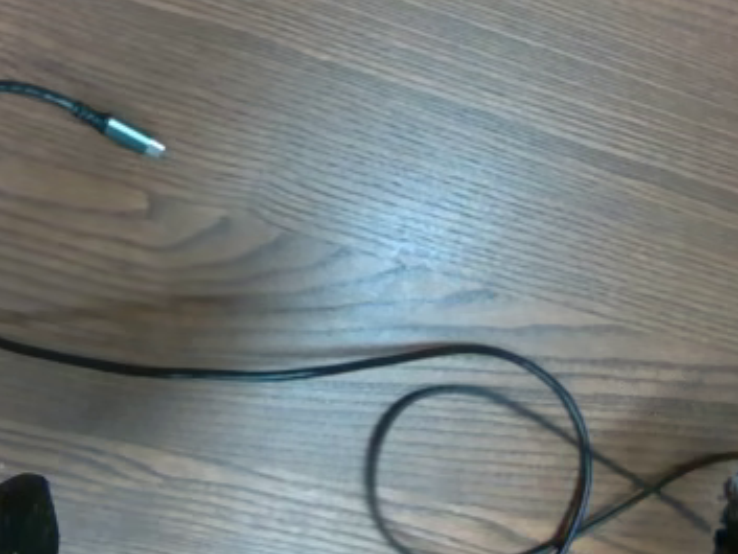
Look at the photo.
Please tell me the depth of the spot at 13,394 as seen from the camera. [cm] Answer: 33.3 centimetres
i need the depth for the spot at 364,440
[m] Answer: 0.364 metres
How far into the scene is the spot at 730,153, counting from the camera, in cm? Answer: 39.1 centimetres
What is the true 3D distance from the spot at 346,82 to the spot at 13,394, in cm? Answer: 22.4 centimetres
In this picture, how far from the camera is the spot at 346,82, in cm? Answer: 35.1 centimetres
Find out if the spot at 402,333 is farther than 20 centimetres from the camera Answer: yes
